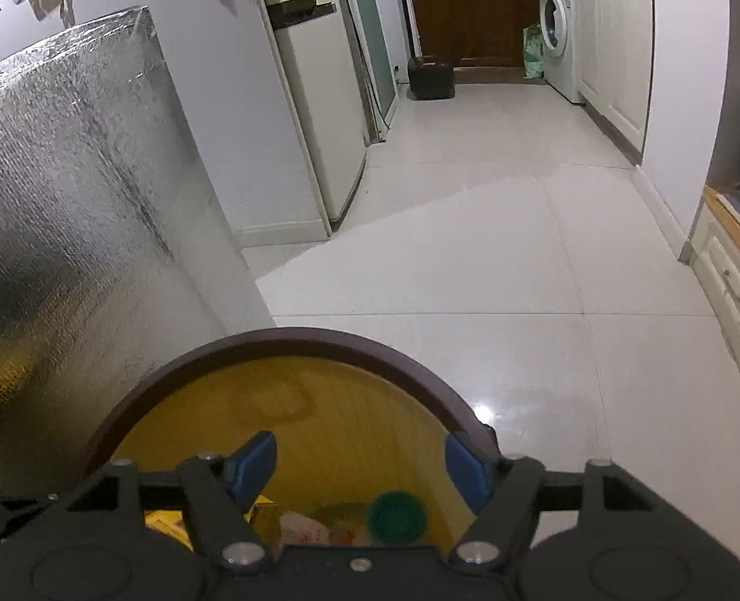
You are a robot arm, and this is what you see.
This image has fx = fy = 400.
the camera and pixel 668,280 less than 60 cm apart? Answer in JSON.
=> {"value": false}
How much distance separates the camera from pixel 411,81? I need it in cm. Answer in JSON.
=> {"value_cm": 201}
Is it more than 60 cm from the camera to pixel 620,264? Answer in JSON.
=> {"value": true}
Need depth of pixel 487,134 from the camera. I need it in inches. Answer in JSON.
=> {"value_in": 63}
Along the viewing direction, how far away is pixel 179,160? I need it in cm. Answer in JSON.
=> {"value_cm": 37}
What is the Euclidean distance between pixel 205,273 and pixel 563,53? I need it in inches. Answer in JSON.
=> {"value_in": 89}
